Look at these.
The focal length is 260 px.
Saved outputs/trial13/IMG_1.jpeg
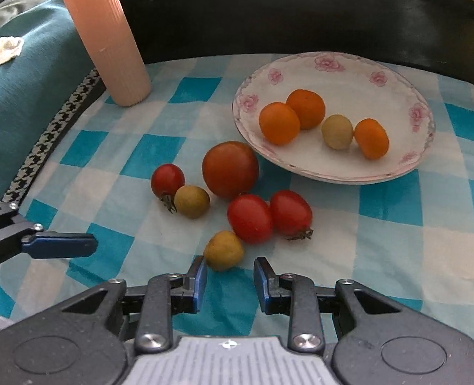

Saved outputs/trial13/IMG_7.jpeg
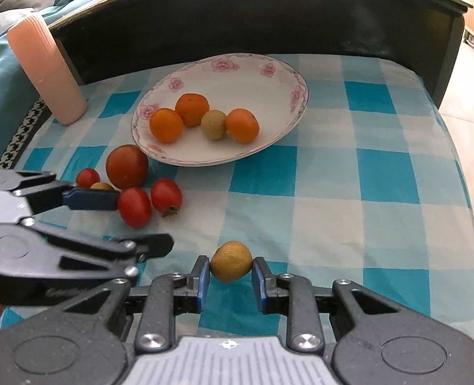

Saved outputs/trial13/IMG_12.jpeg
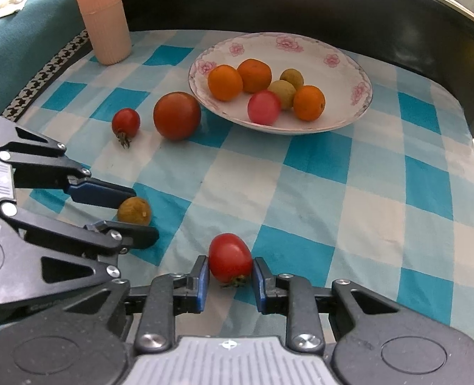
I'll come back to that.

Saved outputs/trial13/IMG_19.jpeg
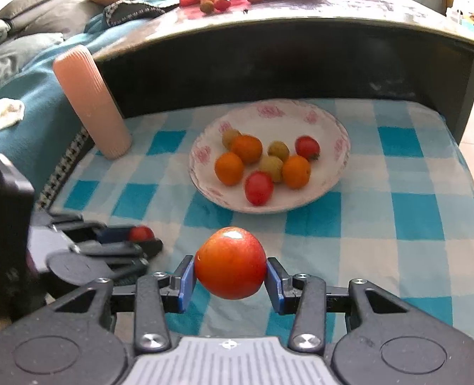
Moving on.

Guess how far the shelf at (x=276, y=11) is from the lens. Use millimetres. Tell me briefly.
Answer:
Approximately 305 millimetres.
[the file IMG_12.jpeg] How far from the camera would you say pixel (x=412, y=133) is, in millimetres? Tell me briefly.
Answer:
About 232 millimetres from the camera.
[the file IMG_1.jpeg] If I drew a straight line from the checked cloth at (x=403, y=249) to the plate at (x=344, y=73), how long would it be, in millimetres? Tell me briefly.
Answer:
Around 195 millimetres, point to point.
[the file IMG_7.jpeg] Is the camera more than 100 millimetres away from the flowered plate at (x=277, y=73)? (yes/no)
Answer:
Yes
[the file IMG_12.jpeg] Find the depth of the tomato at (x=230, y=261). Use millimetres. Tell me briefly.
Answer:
Estimated at 134 millimetres.
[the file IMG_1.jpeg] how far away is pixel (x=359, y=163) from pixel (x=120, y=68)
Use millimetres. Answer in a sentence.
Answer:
They're about 278 millimetres apart.
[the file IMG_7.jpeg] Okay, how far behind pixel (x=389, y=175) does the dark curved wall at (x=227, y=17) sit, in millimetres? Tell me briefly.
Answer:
82 millimetres.
